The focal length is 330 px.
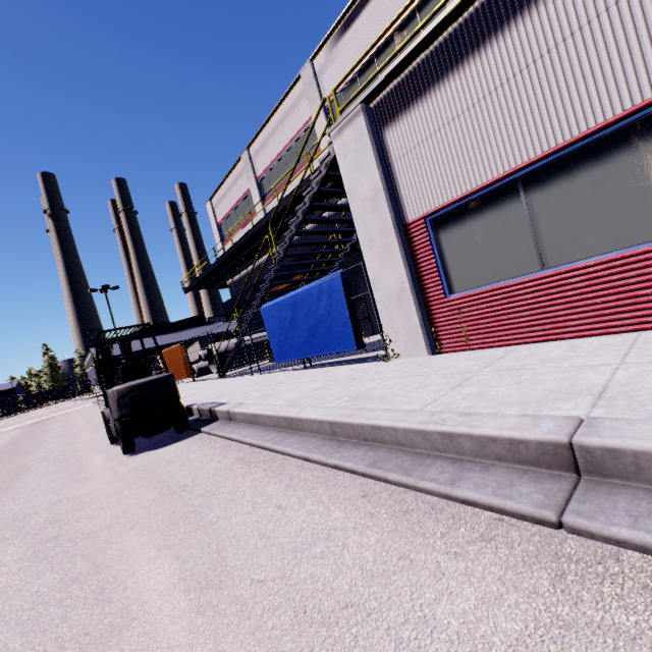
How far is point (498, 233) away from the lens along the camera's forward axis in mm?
5148

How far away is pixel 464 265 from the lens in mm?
5664

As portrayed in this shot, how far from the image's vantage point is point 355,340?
7.98m

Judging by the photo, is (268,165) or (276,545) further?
(268,165)

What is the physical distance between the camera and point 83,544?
2752mm

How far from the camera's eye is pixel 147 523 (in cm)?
283

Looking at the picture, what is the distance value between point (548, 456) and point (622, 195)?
394 cm

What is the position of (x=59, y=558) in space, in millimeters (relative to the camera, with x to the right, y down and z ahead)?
(-2137, 1867, 2615)

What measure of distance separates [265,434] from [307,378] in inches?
108

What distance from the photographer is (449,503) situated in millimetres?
1989

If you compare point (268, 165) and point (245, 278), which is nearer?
point (268, 165)

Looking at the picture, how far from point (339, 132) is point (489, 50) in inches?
114

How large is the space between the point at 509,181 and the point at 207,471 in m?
5.71

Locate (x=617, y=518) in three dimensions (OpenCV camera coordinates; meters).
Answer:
(1.31, 0.86, 1.46)

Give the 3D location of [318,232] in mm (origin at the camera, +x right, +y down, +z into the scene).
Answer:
(-232, -2835, 9914)

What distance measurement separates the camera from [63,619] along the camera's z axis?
188 centimetres

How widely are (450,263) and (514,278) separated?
112cm

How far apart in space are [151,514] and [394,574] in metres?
2.43

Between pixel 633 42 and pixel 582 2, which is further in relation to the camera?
pixel 582 2

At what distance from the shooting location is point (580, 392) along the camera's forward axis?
2.44 metres

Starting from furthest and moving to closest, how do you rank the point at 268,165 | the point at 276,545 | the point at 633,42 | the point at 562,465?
the point at 268,165 > the point at 633,42 > the point at 276,545 > the point at 562,465

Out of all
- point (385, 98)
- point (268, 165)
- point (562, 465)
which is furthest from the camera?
point (268, 165)

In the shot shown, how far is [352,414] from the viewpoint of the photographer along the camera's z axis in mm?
3379
